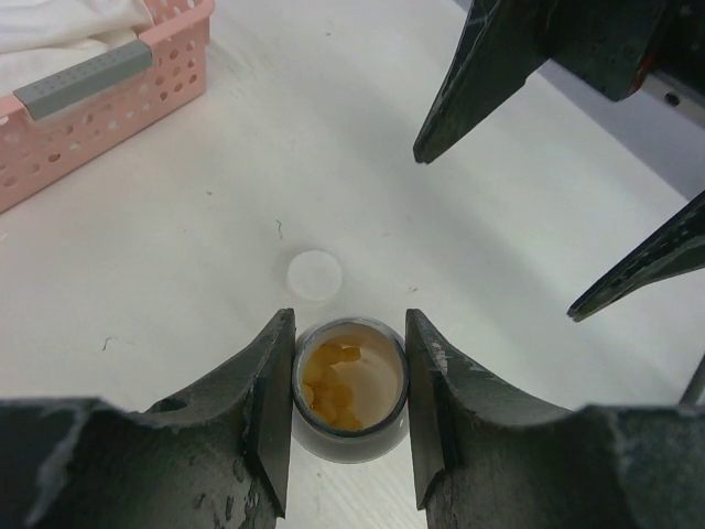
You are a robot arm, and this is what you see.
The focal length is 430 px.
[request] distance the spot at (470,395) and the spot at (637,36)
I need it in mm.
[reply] 152
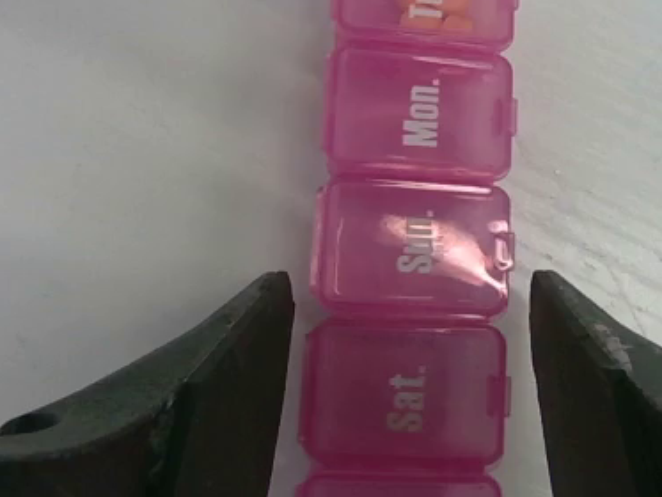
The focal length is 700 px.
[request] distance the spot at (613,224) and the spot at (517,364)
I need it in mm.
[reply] 40
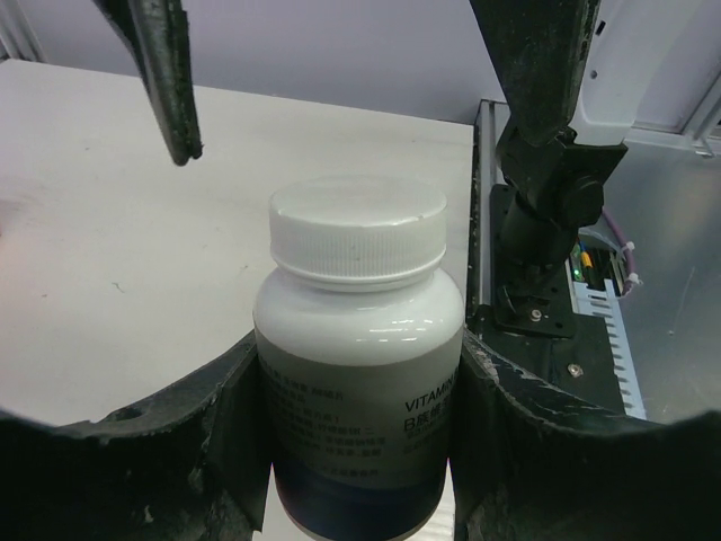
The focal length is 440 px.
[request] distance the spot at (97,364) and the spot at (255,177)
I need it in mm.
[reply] 254
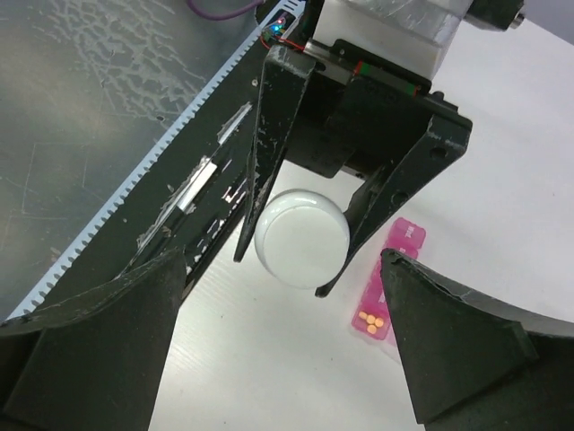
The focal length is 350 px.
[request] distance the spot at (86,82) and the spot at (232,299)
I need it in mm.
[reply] 332
